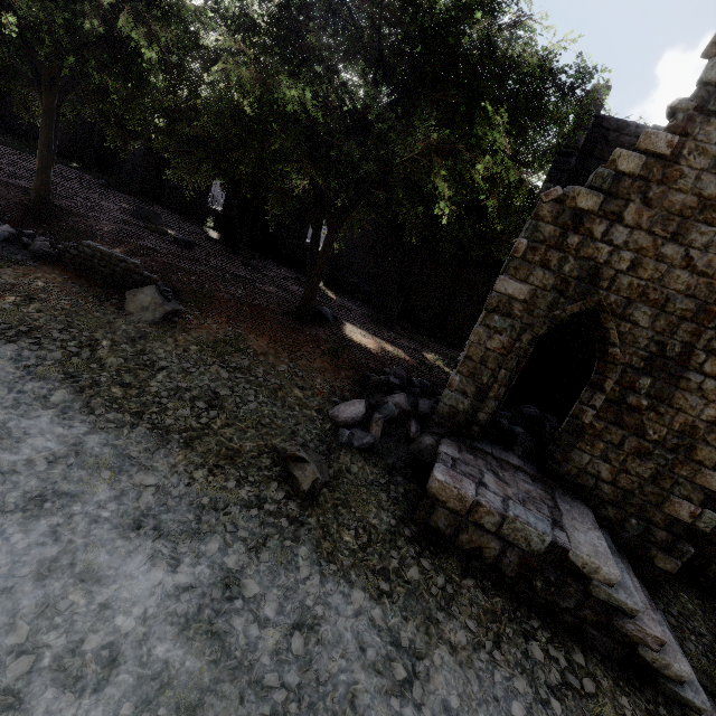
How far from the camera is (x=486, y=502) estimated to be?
6688 mm

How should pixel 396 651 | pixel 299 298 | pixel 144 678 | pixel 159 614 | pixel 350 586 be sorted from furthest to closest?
pixel 299 298, pixel 350 586, pixel 396 651, pixel 159 614, pixel 144 678

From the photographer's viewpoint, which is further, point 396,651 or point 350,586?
point 350,586

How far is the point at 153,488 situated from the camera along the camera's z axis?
6.00m

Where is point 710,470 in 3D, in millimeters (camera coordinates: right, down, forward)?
(7225, 2301, 7328)

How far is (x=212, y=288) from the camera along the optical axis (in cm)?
1202

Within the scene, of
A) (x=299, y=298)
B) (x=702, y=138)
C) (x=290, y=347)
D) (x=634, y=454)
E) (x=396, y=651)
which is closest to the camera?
(x=396, y=651)

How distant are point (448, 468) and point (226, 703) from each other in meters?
4.92

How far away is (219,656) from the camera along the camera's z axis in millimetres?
4508

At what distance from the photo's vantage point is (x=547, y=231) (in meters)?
7.57

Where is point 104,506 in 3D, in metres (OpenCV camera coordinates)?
(-3.89, 2.28, 5.50)

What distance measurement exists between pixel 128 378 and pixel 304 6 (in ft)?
33.8

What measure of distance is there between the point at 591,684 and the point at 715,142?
9613 millimetres

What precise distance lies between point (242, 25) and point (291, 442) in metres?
13.4

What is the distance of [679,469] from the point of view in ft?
24.6

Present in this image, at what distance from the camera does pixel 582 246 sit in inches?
292

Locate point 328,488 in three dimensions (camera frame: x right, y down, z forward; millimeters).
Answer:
(-600, 2638, 7246)

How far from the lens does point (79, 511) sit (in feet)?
17.4

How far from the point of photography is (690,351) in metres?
7.11

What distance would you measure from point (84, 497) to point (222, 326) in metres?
5.91

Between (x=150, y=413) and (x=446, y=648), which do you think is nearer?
(x=446, y=648)

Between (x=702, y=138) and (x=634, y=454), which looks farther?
(x=634, y=454)

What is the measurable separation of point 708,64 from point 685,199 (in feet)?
7.29
